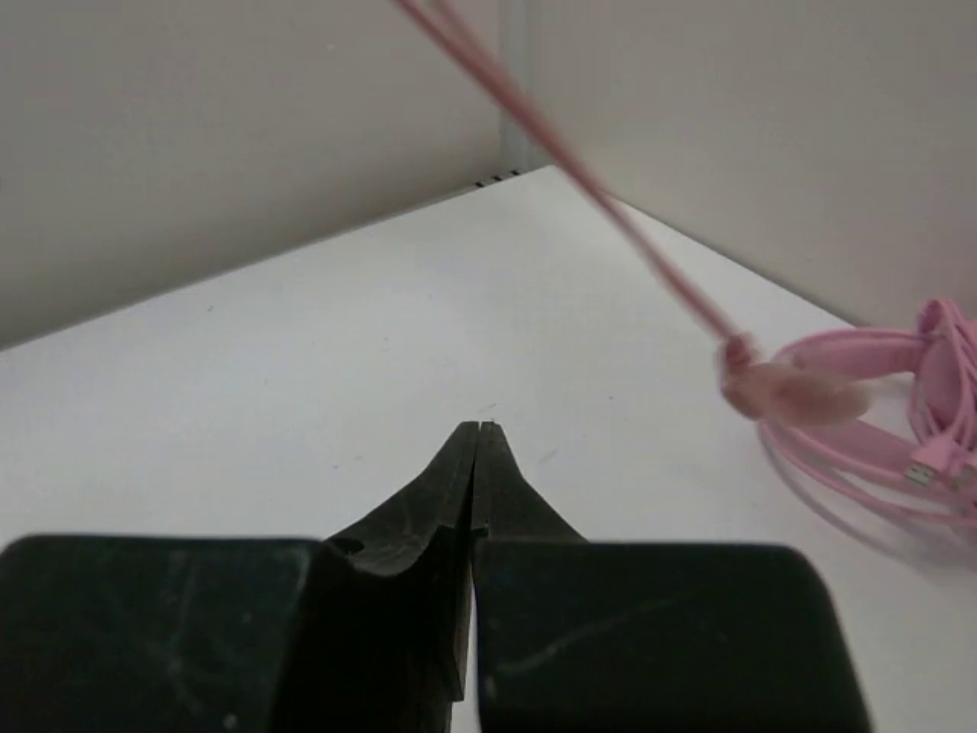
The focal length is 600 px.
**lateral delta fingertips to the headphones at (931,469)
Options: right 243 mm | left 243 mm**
right 243 mm

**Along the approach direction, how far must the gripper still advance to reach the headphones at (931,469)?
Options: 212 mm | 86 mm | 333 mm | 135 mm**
86 mm

